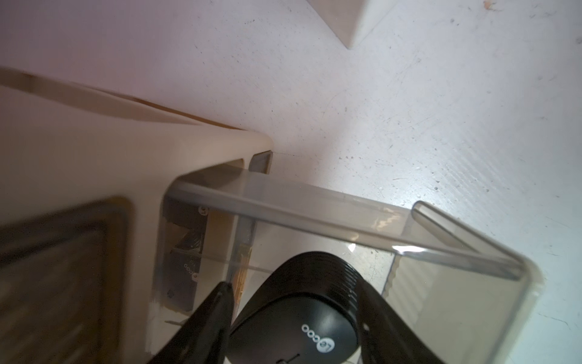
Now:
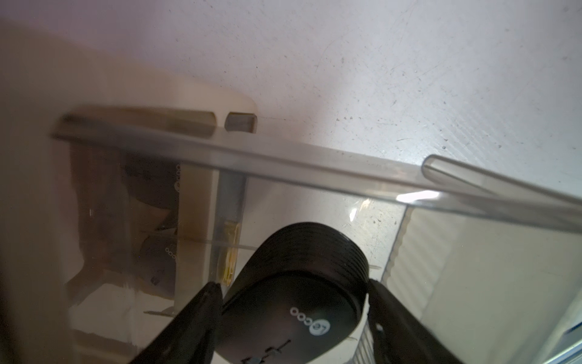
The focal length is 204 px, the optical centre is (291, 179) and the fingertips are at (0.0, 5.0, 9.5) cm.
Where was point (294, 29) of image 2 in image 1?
[305, 82]
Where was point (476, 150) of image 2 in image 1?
[466, 192]
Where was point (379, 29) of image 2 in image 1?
[378, 86]
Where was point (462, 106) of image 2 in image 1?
[451, 153]
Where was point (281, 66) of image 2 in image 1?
[293, 111]
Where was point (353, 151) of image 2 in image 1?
[353, 191]
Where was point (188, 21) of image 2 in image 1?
[218, 71]
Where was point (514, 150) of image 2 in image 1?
[501, 195]
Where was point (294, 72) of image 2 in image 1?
[304, 117]
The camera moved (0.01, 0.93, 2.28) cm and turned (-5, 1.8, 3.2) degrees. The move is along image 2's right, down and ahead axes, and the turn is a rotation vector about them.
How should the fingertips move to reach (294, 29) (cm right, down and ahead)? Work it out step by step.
Same point in image 1: (305, 82)
Lens distortion: small
Without the rotation = (305, 82) rotated by (5, -1.8, -3.2) degrees = (293, 59)
Shift in y = 59 - 29 = 30 px
Pixels from centre = 59 - 179 = -120 px
Depth = (focal length · move down - pixels from centre · move ahead) / shift = (204 · 0.93 - (-120) · 2.28) / 30 = (189.72 - (-273.6)) / 30 = 463.32 / 30 = 15.4 cm
Right of the camera ≈ 0.2 cm
Down from the camera ≈ -10.5 cm
Offset = (right, down, depth) - fingertips = (0.2, -10.5, 15.4) - (0.0, 5.0, 9.5) = (0.2, -15.5, 5.9) cm
Would closing now pinch that exact spot? no
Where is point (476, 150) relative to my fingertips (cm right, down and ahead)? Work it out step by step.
Same point in image 1: (466, 192)
Lens distortion: small
Without the rotation = (466, 192) rotated by (5, -1.8, -3.2) degrees = (455, 165)
Shift in x = 455 - 476 = -21 px
Pixels from centre = 455 - 291 = 164 px
Depth = (focal length · move right - pixels from centre · move ahead) / shift = (204 · 0.01 - 164 · 2.28) / (-21) = (2.04 - 373.92) / (-21) = -371.88 / (-21) = 17.7 cm
Right of the camera ≈ 16.2 cm
Down from the camera ≈ -2.3 cm
Offset = (right, down, depth) - fingertips = (16.2, -2.3, 17.7) - (0.0, 5.0, 9.5) = (16.2, -7.3, 8.2) cm
Would closing now pinch that exact spot? no
